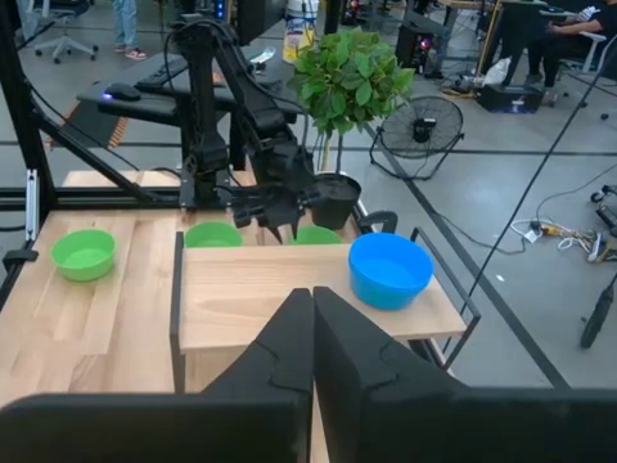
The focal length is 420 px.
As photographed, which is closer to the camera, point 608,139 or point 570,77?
point 608,139

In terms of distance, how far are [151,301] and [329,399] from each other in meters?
0.719

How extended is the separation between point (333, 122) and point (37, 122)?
1.924 feet

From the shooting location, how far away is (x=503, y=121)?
13.494 feet

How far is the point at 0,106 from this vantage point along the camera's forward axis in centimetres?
305.6

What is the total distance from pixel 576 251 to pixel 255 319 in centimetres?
256.0

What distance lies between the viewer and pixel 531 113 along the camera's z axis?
4.369 metres

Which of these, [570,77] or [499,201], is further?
[570,77]

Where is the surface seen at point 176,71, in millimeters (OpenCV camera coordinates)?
(-462, -560, 1422)

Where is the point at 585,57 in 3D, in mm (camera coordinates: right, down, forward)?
(2592, -1638, 4133)

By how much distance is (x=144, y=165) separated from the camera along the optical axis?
2686 mm

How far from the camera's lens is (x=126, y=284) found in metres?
0.757

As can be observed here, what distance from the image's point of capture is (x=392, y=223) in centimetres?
98.1

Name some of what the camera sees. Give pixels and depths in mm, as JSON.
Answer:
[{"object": "blue bowl", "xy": [391, 268], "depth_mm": 639}]

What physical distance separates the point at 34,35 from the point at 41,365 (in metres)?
4.986

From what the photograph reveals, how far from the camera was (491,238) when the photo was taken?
251.8 cm

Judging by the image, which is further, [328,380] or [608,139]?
[608,139]

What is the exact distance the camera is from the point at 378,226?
991 millimetres
